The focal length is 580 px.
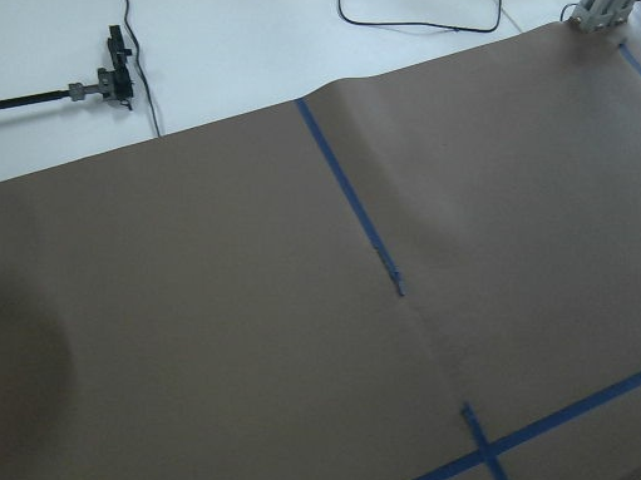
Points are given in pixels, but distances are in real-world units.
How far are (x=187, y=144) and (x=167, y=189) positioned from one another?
0.06 metres

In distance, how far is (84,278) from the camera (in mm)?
523

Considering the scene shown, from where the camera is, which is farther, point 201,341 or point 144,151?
point 144,151

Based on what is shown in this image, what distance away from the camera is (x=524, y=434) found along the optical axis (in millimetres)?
476

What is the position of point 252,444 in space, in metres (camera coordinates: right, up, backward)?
(-0.054, -0.163, -0.460)

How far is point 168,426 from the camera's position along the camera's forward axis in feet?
1.52

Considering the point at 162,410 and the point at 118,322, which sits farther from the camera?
the point at 118,322

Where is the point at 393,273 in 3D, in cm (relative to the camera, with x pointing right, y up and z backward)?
(6.7, -3.1, -54.3)

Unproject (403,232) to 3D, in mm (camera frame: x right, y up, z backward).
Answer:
(80, 7, -566)

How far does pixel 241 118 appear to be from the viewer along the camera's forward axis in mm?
627

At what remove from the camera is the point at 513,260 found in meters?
0.56

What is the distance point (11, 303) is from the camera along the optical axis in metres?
0.51

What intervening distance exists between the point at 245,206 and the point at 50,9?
0.39 metres

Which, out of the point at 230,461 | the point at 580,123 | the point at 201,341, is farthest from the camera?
the point at 580,123

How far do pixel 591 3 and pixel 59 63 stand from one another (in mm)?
624

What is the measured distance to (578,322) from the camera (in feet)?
1.74

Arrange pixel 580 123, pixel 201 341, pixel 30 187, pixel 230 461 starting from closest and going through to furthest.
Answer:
pixel 230 461, pixel 201 341, pixel 30 187, pixel 580 123

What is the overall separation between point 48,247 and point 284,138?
0.26 m

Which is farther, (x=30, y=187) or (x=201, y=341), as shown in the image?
(x=30, y=187)

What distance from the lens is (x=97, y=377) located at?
18.83 inches

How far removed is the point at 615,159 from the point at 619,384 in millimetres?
247

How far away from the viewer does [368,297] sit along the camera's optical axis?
0.53 m

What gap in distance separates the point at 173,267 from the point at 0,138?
251mm
